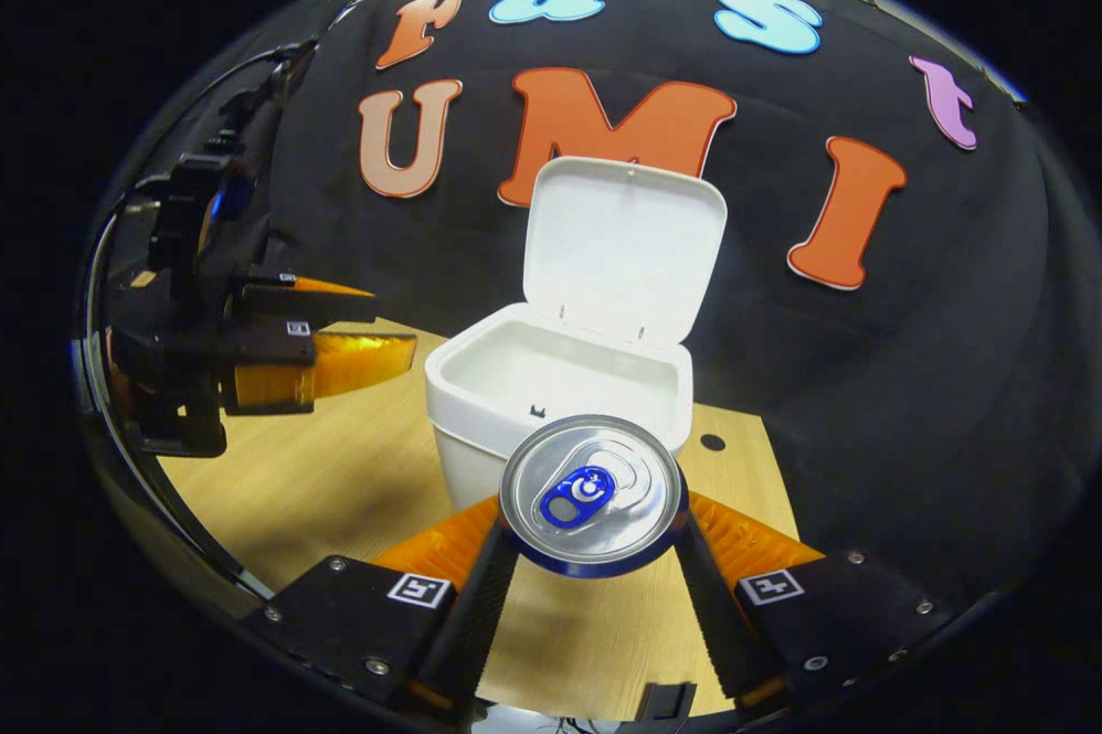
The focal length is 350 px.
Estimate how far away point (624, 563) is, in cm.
9.4
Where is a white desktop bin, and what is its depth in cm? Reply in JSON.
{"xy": [570, 354], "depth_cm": 38.5}
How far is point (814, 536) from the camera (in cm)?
57.4
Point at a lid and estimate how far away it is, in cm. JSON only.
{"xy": [624, 216], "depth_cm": 31.1}
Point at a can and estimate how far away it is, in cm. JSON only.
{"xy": [594, 498], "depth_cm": 10.7}
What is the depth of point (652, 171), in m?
0.277
